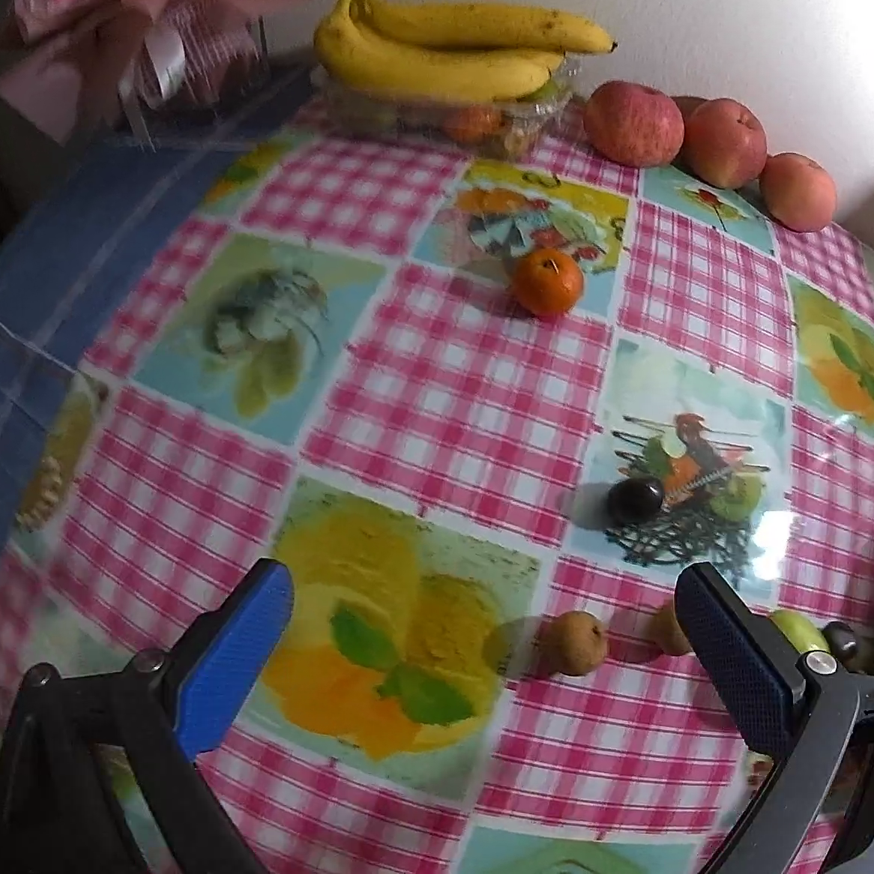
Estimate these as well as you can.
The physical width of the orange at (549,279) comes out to 3.6cm.
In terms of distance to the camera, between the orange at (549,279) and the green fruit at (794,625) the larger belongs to the orange.
